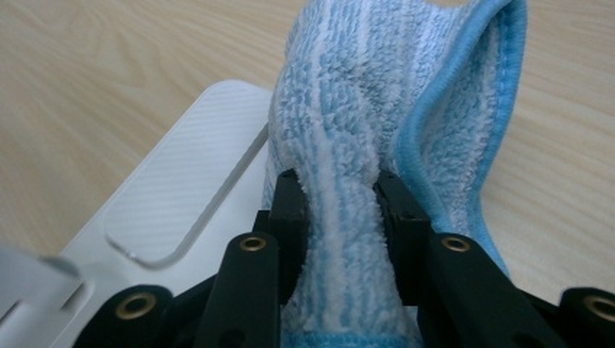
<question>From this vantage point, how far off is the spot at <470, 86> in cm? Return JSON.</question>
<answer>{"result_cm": 9.5}</answer>
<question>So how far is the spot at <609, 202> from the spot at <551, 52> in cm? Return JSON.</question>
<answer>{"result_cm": 9.3}</answer>
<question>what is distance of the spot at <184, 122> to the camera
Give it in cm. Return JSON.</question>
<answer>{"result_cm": 14.8}</answer>
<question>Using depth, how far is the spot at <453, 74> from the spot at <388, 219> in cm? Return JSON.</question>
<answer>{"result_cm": 4.7}</answer>
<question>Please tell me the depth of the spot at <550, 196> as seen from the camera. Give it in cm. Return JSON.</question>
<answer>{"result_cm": 13.3}</answer>
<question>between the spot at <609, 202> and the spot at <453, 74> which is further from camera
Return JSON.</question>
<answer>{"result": "spot at <609, 202>"}</answer>
